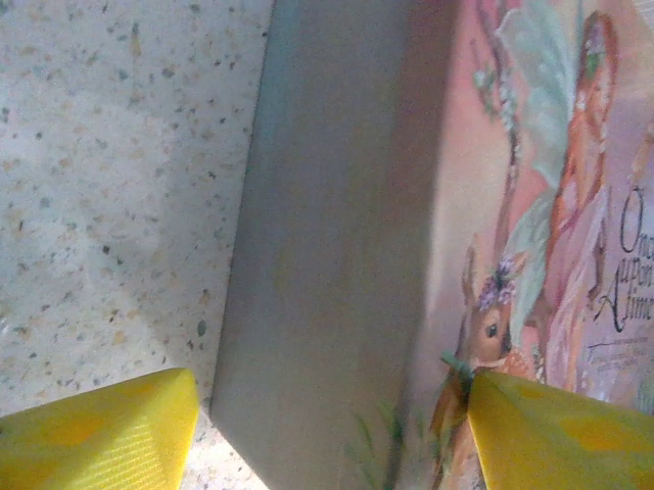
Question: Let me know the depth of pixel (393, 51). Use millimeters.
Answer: 88 mm

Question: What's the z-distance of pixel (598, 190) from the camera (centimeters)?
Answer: 13.1 cm

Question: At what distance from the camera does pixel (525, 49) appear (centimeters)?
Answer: 9.3 cm

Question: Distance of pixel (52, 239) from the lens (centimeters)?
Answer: 11.0 cm

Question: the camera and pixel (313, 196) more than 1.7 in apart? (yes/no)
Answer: Yes

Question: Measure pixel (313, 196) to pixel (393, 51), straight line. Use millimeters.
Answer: 40 mm

